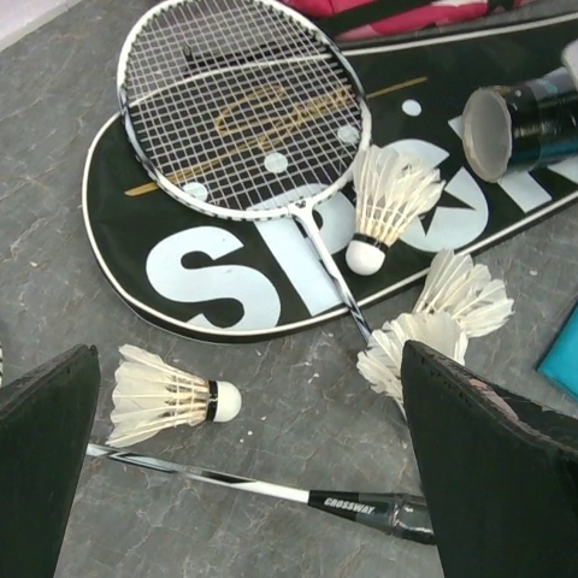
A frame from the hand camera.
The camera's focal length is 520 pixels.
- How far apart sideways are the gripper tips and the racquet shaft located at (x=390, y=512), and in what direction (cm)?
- Right by 7.7cm.
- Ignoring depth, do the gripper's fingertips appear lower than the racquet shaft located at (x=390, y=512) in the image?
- No.
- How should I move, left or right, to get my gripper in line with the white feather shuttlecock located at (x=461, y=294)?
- Right.
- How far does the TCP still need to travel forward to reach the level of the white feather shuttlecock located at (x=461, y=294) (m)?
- About 0.128m.
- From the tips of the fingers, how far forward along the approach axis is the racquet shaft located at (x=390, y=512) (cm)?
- About 0.6cm.
